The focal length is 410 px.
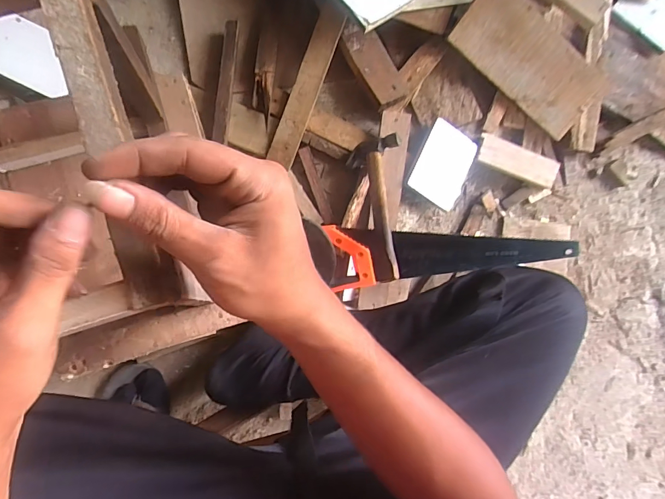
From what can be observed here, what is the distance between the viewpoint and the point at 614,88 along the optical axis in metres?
0.815

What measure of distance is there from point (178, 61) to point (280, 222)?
0.643m

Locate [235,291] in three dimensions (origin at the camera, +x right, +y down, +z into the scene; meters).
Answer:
(-0.049, 0.021, 0.203)

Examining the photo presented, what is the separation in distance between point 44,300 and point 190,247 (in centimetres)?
6.5

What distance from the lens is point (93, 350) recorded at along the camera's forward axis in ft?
1.485

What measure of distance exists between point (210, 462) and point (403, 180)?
0.525 meters

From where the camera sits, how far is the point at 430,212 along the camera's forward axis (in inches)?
30.83

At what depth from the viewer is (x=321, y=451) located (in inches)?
16.10

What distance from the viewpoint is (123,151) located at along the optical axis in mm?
178

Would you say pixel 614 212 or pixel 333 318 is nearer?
pixel 333 318

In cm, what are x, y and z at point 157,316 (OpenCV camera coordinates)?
(-20.3, 7.8, 46.3)

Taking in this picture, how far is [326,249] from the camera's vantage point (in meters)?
0.653

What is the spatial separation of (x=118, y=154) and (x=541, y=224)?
0.807 metres

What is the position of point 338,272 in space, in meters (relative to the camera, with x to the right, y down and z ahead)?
(0.008, 0.040, 0.705)

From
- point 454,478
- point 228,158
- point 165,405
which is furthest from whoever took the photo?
point 165,405

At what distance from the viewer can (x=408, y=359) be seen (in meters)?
0.475

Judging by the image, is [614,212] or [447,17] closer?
[447,17]

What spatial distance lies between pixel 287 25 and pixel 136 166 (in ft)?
2.139

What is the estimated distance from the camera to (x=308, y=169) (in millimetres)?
705

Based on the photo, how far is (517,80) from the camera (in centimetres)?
74.8

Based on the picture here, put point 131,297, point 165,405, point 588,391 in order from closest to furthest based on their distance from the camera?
1. point 131,297
2. point 165,405
3. point 588,391

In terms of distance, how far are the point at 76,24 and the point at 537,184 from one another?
0.780m

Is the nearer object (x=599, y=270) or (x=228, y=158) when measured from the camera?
(x=228, y=158)
